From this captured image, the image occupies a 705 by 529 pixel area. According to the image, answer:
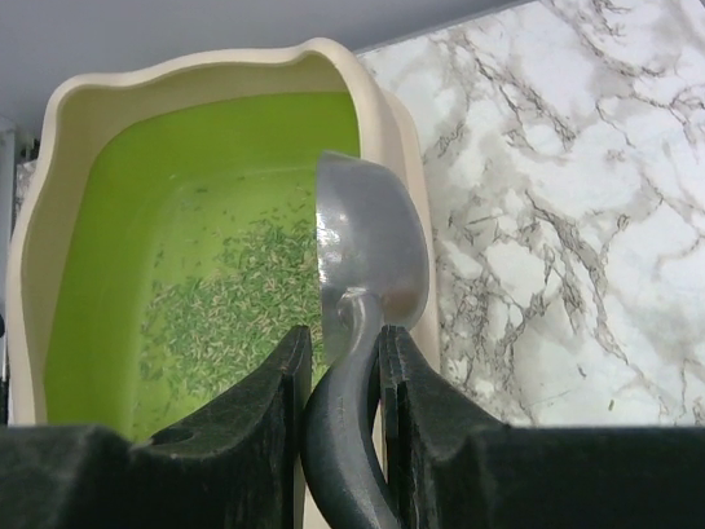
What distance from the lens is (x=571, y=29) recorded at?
19.01 inches

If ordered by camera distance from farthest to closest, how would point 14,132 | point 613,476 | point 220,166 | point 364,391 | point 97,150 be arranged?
point 14,132
point 220,166
point 97,150
point 364,391
point 613,476

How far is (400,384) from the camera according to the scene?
0.098m

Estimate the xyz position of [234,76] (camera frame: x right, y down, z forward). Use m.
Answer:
(-0.085, -0.136, 0.374)

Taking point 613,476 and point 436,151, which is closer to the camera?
point 613,476

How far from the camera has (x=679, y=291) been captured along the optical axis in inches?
14.80

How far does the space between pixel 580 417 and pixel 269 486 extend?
0.337 metres

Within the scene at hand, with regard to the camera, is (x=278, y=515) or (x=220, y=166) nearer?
(x=278, y=515)

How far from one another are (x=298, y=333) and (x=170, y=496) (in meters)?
0.088

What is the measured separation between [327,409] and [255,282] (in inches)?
13.17

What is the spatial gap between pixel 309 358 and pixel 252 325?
300mm

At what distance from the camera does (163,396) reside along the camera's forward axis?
42.2 cm

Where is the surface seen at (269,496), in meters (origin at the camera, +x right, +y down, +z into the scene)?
(-0.013, 0.037, 0.081)

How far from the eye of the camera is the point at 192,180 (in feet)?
1.606

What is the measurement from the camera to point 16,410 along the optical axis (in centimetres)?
32.4

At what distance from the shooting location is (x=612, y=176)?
42.0cm

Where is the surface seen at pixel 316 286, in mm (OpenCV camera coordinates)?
(-30, 18, 426)

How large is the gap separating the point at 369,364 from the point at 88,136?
0.354m

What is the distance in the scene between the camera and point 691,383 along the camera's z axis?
0.351 m

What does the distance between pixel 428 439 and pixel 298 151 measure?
1.378 ft

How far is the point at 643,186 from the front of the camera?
41.2cm

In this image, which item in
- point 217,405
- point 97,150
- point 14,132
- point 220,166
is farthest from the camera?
point 14,132

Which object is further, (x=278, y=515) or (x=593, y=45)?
(x=593, y=45)
